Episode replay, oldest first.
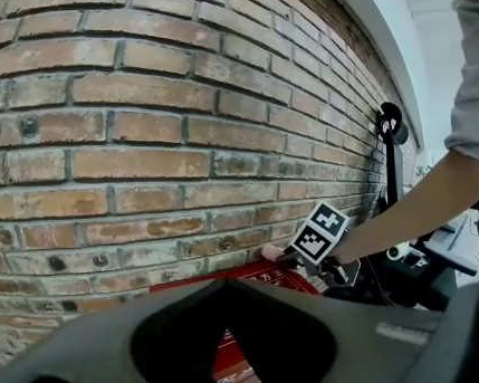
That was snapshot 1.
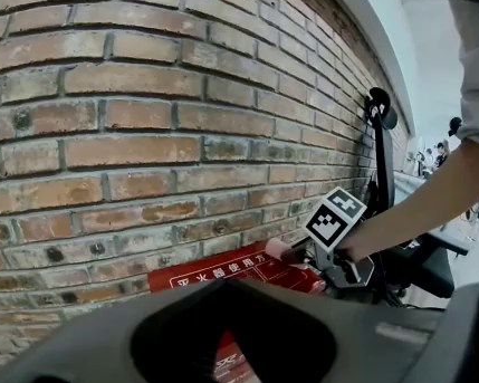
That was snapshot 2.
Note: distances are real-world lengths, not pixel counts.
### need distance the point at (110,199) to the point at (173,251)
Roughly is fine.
About 17 cm

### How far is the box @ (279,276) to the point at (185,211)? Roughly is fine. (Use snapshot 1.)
About 28 cm

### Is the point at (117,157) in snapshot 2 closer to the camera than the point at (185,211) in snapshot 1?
Yes

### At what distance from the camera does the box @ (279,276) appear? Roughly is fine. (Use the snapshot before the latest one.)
About 39 cm

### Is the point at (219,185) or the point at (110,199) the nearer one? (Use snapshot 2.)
The point at (110,199)

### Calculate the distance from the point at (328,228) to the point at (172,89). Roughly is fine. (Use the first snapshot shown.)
About 35 cm

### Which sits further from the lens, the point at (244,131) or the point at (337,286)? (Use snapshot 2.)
The point at (244,131)

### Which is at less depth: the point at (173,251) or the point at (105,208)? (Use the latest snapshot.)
The point at (105,208)

